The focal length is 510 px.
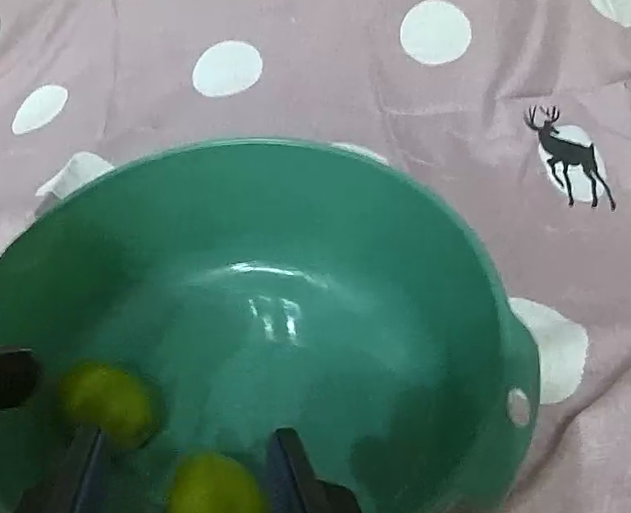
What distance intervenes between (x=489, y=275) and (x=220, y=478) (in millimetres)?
119

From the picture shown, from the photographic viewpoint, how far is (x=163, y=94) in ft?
1.475

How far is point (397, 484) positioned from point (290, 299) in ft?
0.364

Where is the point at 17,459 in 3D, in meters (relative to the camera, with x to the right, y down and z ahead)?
(-0.102, 0.070, 0.143)

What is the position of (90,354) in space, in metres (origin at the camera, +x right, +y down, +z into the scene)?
(-0.110, 0.048, 0.227)

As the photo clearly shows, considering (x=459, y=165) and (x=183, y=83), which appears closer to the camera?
(x=459, y=165)

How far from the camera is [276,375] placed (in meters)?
0.235

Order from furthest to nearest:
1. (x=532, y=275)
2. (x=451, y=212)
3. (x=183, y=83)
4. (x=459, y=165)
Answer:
1. (x=183, y=83)
2. (x=459, y=165)
3. (x=532, y=275)
4. (x=451, y=212)

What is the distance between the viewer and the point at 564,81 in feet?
1.265

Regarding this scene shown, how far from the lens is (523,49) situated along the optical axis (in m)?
0.391

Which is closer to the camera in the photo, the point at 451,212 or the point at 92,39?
the point at 451,212

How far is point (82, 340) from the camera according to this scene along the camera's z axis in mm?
226

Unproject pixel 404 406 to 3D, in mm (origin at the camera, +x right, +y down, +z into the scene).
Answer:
(42, 65, 216)

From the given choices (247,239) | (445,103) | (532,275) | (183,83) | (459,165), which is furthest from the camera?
(183,83)

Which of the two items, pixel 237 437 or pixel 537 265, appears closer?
pixel 237 437

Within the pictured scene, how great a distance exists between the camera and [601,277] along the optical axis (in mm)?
298

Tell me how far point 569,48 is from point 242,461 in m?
0.417

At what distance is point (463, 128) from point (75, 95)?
36.9 cm

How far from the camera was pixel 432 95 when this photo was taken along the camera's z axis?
0.414 metres

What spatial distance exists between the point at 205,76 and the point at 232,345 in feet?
1.020

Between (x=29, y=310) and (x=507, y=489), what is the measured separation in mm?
201

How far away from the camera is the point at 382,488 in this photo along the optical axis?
0.189 m

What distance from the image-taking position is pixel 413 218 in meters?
0.218
